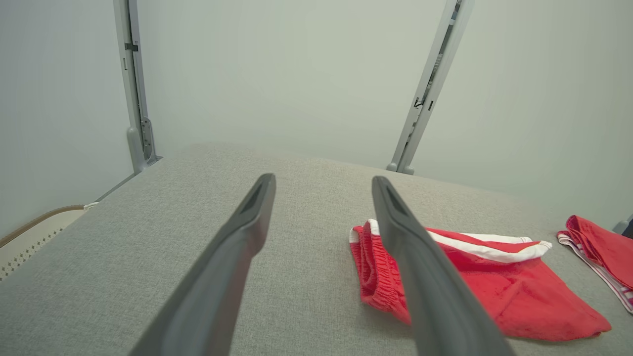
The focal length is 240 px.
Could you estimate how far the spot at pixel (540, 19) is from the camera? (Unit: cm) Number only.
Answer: 69.9
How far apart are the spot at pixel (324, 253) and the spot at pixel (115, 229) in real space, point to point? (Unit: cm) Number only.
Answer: 26.5
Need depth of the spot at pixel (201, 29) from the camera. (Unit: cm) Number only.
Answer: 77.2
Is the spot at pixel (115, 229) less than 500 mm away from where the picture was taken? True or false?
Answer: true
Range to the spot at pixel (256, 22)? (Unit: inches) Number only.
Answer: 30.0
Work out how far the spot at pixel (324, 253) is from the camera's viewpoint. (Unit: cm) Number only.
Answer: 30.8
